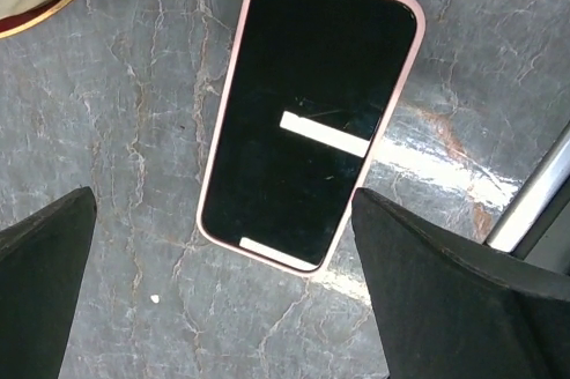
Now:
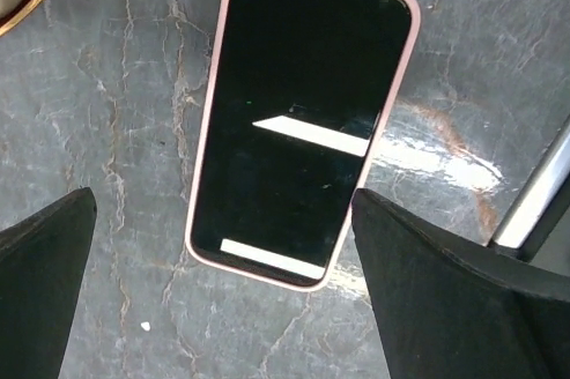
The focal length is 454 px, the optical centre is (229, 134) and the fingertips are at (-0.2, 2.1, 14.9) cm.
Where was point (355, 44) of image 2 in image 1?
[363, 47]
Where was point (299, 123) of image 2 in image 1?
[306, 120]
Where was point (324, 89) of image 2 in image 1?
[332, 87]
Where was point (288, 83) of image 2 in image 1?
[299, 79]
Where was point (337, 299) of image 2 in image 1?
[334, 288]
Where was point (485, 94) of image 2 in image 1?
[484, 102]
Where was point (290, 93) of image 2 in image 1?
[301, 88]
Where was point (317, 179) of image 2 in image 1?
[321, 171]
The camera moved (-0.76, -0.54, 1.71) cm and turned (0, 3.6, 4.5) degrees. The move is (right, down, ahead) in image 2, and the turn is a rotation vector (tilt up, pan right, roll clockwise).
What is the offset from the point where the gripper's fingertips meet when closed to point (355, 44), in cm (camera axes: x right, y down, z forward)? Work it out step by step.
In image 1: (363, 47)
Lens distortion: small
Without the rotation = (363, 47) rotated by (0, -3.6, -4.5) degrees = (325, 39)
Disparity in x = 325 − 355 = -30 px
Pixels from centre = 325 − 229 = 96 px
Depth = (focal length × move right − pixels from centre × move ahead) / disparity = (454 × (-0.76) − 96 × 1.71) / (-30) = (-345.04 − 164.16) / (-30) = -509.2 / (-30) = 17.0 cm
Right of the camera = (x − centre x) × depth / focal length = (355 − 229) × 17.0 / 454 = 4.7 cm
Down from the camera = (y − centre y) × depth / focal length = (44 − 134) × 17.0 / 454 = -3.4 cm
From the fingertips = (right, down, depth) − fingertips = (4.7, -3.4, 17.0) − (-0.2, 2.1, 14.9) = (4.9, -5.5, 2.1) cm
Is that point where the fingertips would close? no
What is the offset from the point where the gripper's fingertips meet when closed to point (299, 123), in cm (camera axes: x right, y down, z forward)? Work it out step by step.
In image 1: (306, 120)
Lens distortion: small
Without the rotation = (306, 120) rotated by (0, -3.6, -4.5) degrees = (276, 115)
Disparity in x = 276 − 299 = -23 px
Pixels from centre = 276 − 229 = 47 px
Depth = (focal length × move right − pixels from centre × move ahead) / disparity = (454 × (-0.76) − 47 × 1.71) / (-23) = (-345.04 − 80.37) / (-23) = -425.41 / (-23) = 18.5 cm
Right of the camera = (x − centre x) × depth / focal length = (299 − 229) × 18.5 / 454 = 2.9 cm
Down from the camera = (y − centre y) × depth / focal length = (123 − 134) × 18.5 / 454 = -0.4 cm
From the fingertips = (right, down, depth) − fingertips = (2.9, -0.4, 18.5) − (-0.2, 2.1, 14.9) = (3.1, -2.5, 3.6) cm
Is that point where the fingertips would close? no
